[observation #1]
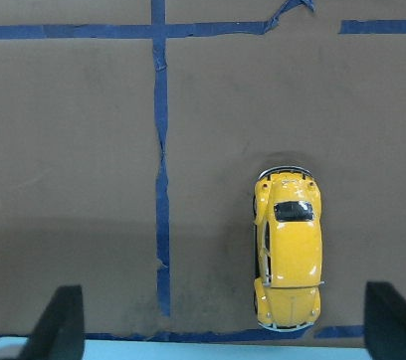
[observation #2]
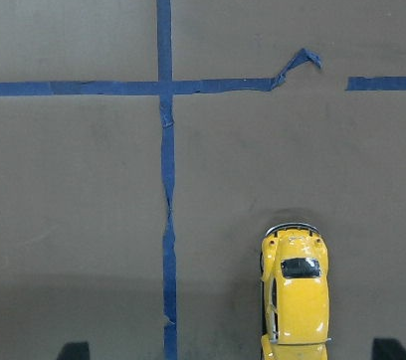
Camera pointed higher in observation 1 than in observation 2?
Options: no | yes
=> no
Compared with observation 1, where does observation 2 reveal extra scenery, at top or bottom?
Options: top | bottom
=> top
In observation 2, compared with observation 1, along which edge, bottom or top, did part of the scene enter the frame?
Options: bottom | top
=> top
